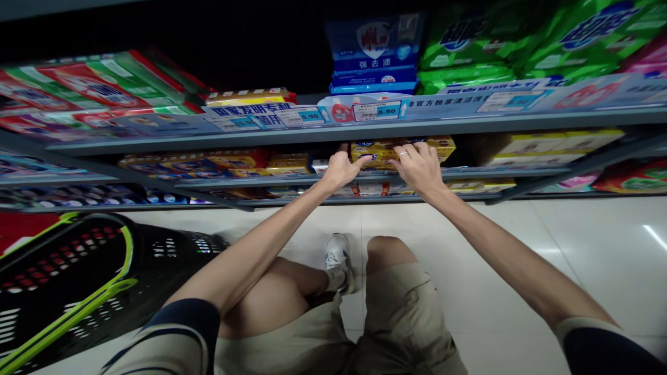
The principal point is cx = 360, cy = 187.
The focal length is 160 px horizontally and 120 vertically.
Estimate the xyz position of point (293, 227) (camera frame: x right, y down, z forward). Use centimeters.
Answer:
(-10.7, 8.5, 26.0)

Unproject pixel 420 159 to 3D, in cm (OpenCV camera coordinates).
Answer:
(11.3, -7.1, 30.6)

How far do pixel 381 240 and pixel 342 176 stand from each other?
0.294 metres

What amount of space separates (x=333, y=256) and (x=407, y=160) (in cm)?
55.9

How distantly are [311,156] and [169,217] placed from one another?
1103 mm

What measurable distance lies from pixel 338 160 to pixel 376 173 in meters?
0.153

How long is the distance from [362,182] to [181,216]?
111.9 centimetres

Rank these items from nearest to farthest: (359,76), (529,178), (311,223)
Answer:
(359,76) → (529,178) → (311,223)

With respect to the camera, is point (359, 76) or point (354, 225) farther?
point (354, 225)

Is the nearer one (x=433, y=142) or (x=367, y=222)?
(x=433, y=142)

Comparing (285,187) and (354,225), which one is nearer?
(285,187)

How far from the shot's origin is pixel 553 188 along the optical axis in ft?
1.862

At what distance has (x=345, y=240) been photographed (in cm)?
70.1

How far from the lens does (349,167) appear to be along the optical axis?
0.335 metres

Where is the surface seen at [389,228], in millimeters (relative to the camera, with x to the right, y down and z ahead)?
(135, 250, 749)

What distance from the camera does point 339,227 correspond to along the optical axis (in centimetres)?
76.0

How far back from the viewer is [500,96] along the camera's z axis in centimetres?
22.2

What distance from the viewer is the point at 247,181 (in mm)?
508

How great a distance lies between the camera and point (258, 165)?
439 mm

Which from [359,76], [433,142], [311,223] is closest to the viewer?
[359,76]

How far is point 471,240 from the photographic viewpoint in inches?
10.80

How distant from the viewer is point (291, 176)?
1.538ft

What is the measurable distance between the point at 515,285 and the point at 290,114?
0.469m
